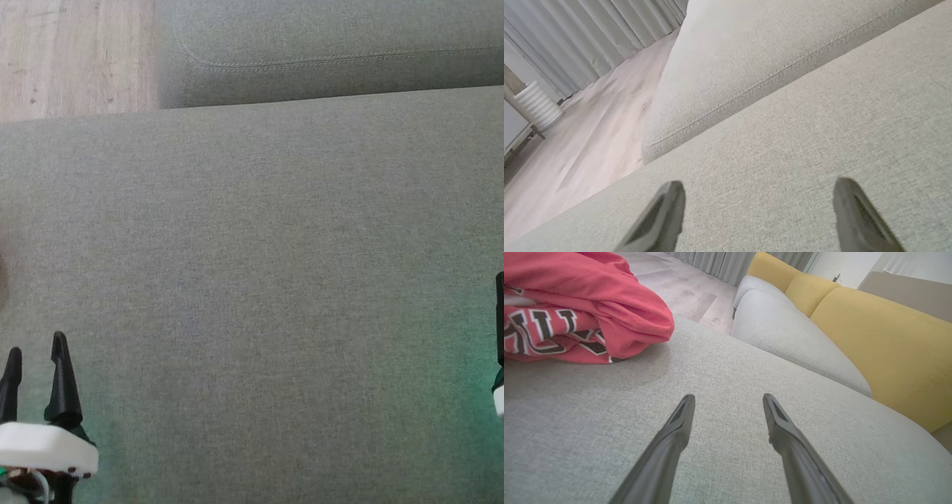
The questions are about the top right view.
(1) is the surface at (896, 34) nearer to camera compared to the surface at (848, 238)
A: Yes
B: No
Solution: B
(2) Which is further off, the surface at (547, 177) or the surface at (754, 226)?
A: the surface at (754, 226)
B: the surface at (547, 177)
Solution: B
(3) Is the surface at (565, 241) less than 30 in from the camera?
A: Yes
B: No
Solution: A
(4) Given the surface at (755, 175) and the surface at (619, 69), return the one closer to the camera.
A: the surface at (755, 175)
B: the surface at (619, 69)
Solution: A
